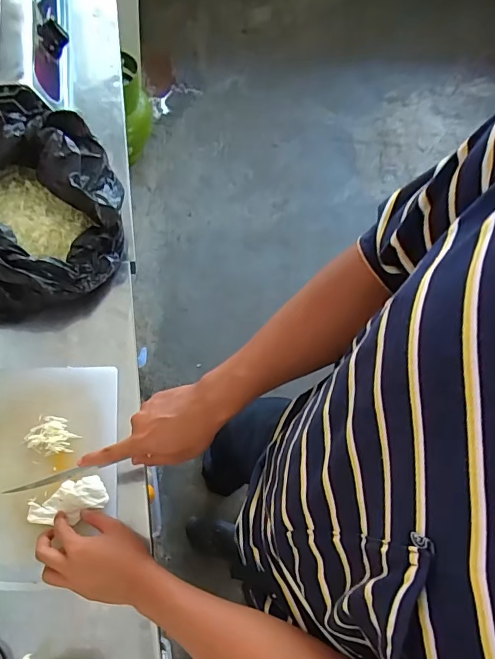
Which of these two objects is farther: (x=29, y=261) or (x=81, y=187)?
(x=81, y=187)

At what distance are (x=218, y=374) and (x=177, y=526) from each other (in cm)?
92.3

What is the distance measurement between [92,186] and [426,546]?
612 mm

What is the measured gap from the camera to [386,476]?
0.28 metres

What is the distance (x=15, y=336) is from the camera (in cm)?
61.5

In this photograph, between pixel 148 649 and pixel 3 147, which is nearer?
pixel 148 649

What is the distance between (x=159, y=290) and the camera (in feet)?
5.21

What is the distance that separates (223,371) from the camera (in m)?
0.48

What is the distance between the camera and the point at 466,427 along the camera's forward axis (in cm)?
23.8

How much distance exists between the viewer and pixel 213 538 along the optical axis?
1177 mm

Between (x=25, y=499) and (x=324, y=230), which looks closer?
(x=25, y=499)

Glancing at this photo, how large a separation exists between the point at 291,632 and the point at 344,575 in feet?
0.37

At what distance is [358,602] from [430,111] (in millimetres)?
2200

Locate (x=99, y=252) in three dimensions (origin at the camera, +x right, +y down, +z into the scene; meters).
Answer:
(-0.233, -0.108, 0.672)

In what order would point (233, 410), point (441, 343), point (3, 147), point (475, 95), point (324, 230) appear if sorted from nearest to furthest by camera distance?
1. point (441, 343)
2. point (233, 410)
3. point (3, 147)
4. point (324, 230)
5. point (475, 95)

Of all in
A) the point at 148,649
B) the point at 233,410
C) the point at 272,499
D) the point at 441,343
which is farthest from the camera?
the point at 148,649

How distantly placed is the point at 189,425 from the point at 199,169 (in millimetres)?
1495

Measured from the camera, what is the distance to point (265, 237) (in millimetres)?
1745

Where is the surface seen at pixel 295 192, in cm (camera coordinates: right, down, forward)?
(13.2, -45.7, 183.7)

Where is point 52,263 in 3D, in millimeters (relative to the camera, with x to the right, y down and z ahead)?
(-278, -86, 601)

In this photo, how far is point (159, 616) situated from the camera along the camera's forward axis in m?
0.40

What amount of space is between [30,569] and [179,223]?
1409 millimetres

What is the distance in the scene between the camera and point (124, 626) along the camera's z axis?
1.708 feet
